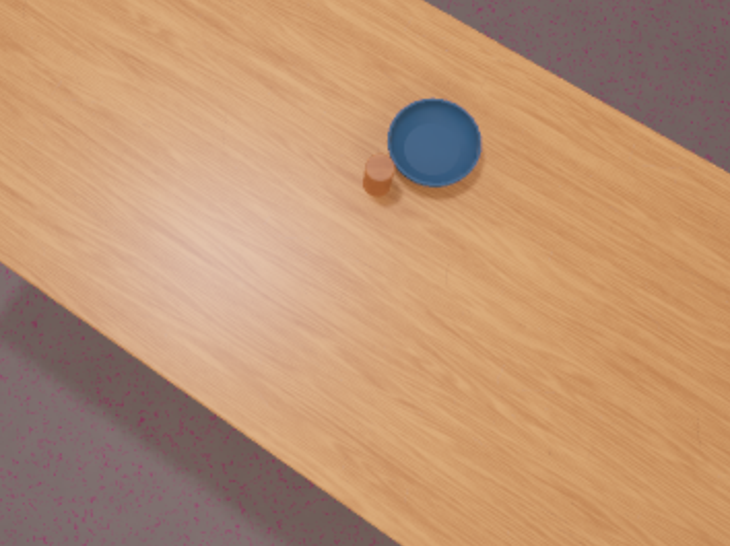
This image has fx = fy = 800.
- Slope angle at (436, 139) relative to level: 0°
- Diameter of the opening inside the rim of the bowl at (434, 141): 4 inches
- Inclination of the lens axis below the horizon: 76°
